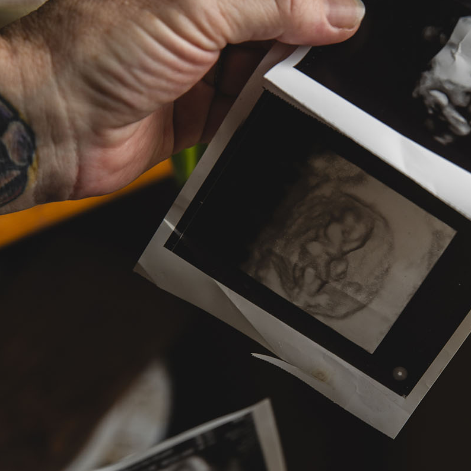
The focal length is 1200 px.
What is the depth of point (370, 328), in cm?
40.6
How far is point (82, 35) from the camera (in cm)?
37.5
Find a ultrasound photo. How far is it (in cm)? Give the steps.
Location: (326, 248)
Edge pixels: (188, 190), (470, 309)
Span in the image = sqrt((470 - 188)**2 + (309 - 190)**2) = 306 px
Physical span ~ 10.3 cm
Depth = focal length * physical span / span in the image = 1200 * 10.3 / 306 = 40.4 cm
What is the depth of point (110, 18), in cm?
37.2
